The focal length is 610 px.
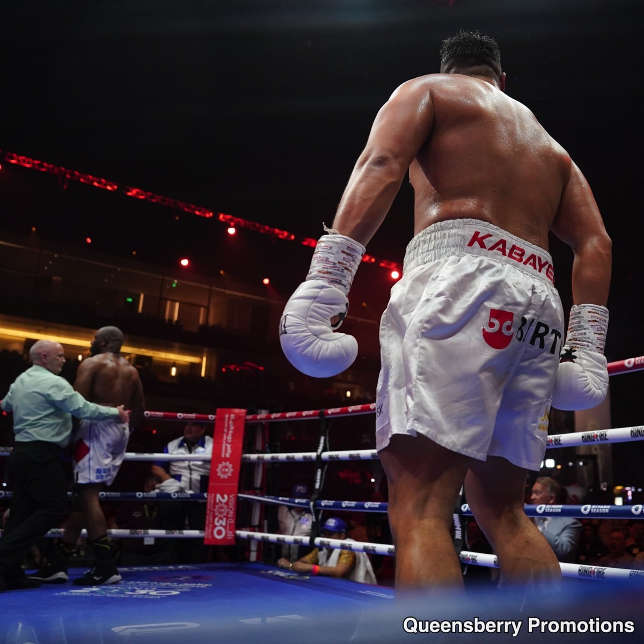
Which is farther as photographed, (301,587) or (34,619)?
(301,587)

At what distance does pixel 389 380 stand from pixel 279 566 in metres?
2.73

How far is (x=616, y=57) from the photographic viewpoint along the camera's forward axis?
4.55 m

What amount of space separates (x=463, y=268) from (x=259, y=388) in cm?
1438

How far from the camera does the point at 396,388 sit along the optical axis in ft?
3.66

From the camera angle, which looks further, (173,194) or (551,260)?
(173,194)

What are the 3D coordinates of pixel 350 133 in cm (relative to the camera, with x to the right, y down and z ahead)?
(29, -191, 619)

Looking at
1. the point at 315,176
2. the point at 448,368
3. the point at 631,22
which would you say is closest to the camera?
the point at 448,368

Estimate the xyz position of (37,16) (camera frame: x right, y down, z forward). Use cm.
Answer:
(-238, -255, 509)

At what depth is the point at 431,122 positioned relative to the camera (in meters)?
1.29

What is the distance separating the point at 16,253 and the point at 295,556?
11.6m

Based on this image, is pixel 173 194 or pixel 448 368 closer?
pixel 448 368

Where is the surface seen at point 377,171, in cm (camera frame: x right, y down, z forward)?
(11, -29, 118)

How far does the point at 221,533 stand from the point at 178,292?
41.3 ft

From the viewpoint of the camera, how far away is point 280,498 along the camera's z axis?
3.49 metres

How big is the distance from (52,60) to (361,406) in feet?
16.0

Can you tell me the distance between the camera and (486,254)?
119cm

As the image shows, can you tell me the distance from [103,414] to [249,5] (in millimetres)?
3473

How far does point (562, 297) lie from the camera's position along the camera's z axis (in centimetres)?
806

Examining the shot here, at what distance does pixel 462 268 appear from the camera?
45.1 inches

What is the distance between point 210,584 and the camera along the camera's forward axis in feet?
9.40

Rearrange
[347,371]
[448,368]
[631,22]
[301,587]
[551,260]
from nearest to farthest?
1. [448,368]
2. [551,260]
3. [301,587]
4. [631,22]
5. [347,371]

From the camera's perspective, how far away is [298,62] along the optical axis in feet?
17.5
